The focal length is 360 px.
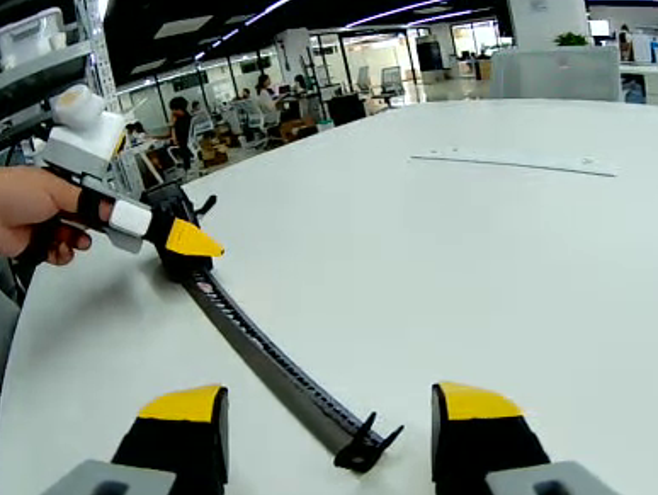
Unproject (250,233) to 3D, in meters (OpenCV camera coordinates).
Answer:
(-0.084, -0.014, 0.382)

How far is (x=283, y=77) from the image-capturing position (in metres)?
5.010

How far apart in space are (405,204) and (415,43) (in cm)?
549.8

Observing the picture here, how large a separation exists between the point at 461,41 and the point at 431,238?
18.827 ft

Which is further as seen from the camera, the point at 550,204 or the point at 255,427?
the point at 550,204

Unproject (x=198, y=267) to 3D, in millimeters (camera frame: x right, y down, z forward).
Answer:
(-115, 19, 303)

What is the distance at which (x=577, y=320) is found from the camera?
0.523 feet

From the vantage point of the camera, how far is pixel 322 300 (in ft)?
0.796

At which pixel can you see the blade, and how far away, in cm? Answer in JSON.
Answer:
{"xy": [276, 369], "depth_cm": 18.0}

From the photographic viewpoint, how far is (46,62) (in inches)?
29.03

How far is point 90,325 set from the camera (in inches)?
10.64

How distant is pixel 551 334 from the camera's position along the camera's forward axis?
0.159m

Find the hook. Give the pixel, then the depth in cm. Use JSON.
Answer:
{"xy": [363, 443], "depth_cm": 12.1}

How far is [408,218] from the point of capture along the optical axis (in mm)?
326

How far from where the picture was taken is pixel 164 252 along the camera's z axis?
30.5 cm

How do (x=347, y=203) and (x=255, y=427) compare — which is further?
(x=347, y=203)

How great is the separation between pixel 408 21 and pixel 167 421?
5929 millimetres

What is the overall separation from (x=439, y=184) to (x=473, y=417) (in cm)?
33.3
